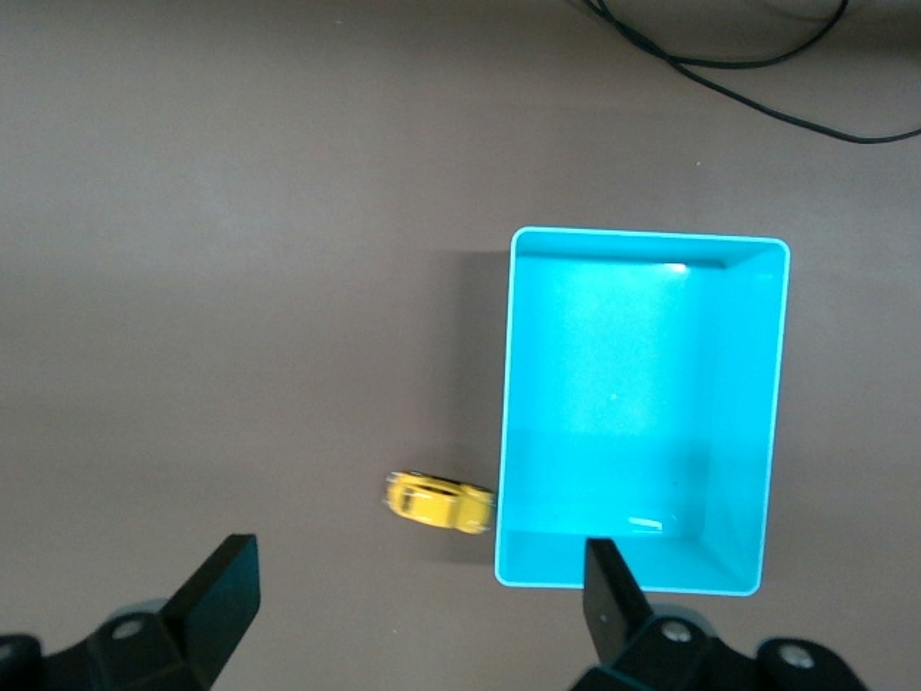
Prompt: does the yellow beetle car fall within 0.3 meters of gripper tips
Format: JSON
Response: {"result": false}

